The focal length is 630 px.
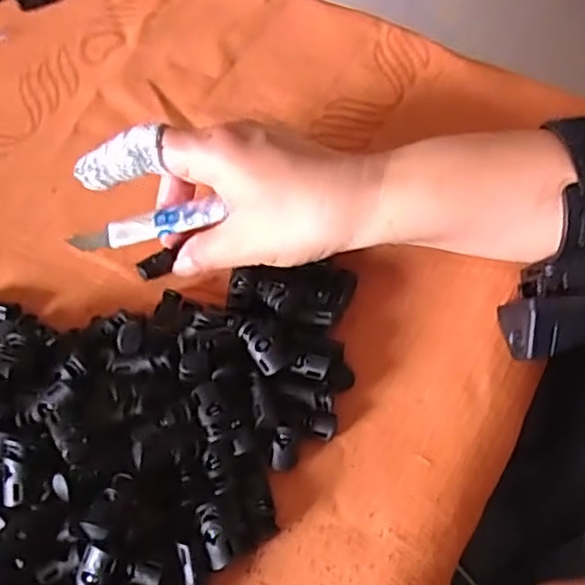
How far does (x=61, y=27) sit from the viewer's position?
454mm

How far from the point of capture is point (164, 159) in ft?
1.010

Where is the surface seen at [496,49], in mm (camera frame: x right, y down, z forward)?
(579, -679, 1821)

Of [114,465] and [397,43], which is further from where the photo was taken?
[397,43]

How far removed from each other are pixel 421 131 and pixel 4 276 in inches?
10.10

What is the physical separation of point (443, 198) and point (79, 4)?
1.069 feet

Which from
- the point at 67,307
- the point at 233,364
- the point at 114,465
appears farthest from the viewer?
the point at 67,307

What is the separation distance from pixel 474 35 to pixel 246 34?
61.31 inches

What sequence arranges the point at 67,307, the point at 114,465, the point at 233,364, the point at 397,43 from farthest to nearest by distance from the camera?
the point at 397,43 > the point at 67,307 > the point at 233,364 > the point at 114,465

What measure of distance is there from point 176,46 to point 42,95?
3.59 inches

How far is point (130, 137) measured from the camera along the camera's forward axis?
0.310m

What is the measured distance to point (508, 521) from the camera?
0.330 m

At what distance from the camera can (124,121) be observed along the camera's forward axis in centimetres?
40.7

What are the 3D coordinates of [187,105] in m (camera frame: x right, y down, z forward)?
(-0.065, -0.115, 0.414)

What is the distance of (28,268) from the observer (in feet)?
1.158

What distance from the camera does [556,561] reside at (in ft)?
1.054

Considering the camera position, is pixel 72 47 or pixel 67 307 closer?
pixel 67 307

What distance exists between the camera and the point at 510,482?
1.096ft

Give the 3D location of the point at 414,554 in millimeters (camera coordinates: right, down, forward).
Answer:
(53, 115, 263)

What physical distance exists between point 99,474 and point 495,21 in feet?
5.929

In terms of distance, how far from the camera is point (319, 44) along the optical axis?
439 mm

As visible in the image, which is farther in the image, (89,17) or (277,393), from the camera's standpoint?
(89,17)

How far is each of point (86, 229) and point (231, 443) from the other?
0.164 metres
